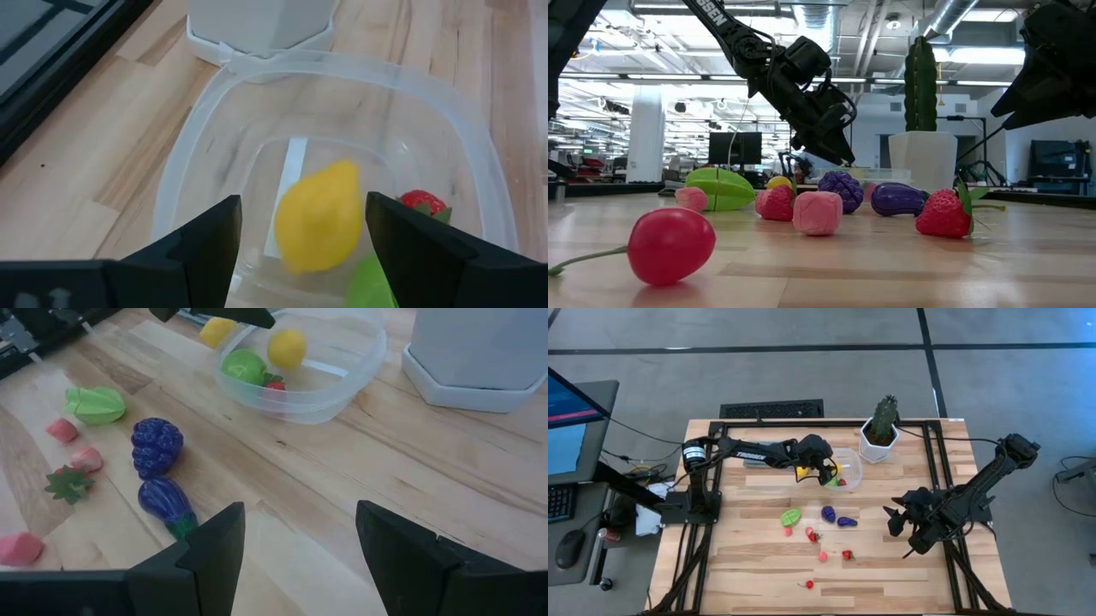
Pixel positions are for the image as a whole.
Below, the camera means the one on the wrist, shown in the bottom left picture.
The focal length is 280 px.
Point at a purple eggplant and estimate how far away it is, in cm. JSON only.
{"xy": [167, 502], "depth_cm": 23.6}
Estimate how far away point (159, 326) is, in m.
0.494
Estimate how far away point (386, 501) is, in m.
0.228
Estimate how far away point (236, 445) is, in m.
0.296
